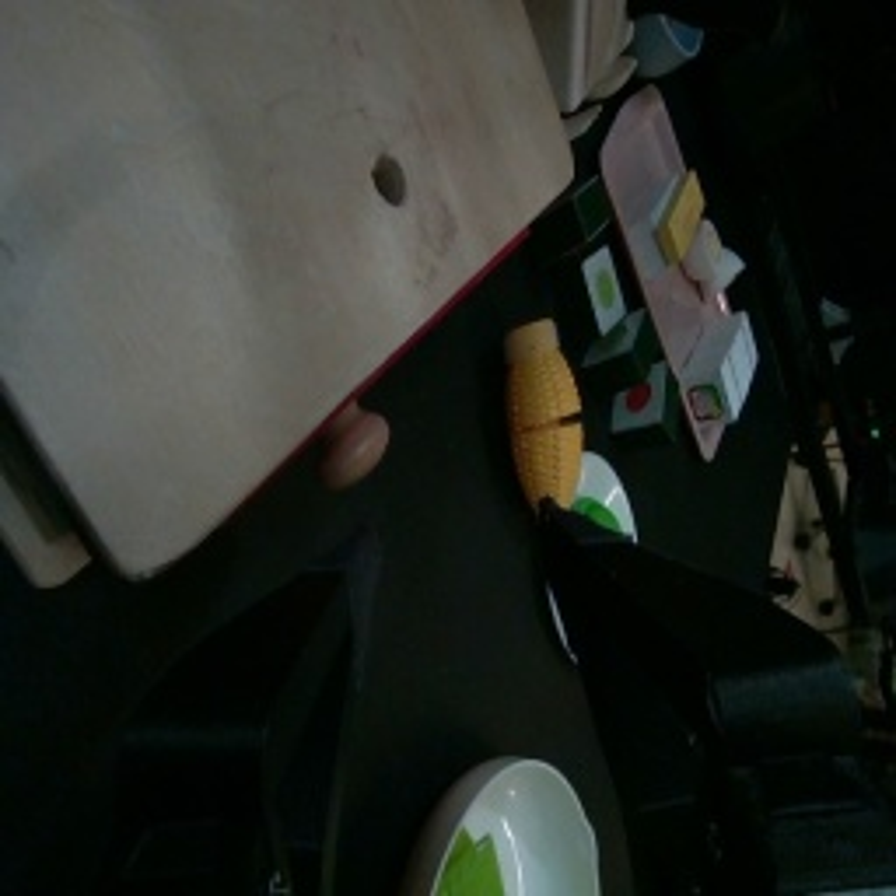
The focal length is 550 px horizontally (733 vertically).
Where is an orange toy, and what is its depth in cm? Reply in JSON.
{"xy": [544, 397], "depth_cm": 27.2}
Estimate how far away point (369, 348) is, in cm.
10.3
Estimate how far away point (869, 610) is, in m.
0.767
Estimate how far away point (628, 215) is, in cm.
41.6
